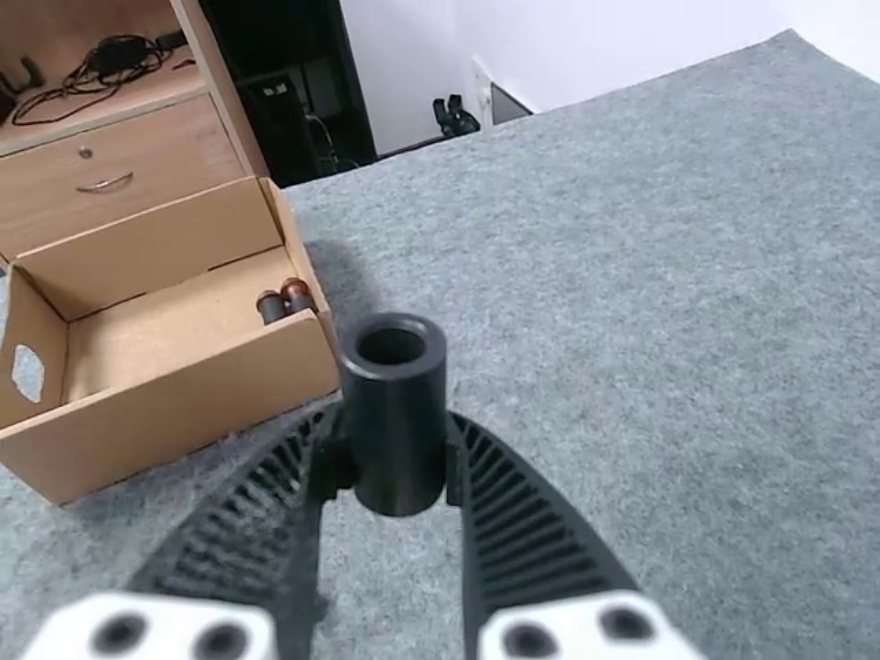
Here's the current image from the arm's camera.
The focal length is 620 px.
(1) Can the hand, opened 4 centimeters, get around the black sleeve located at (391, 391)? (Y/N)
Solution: Y
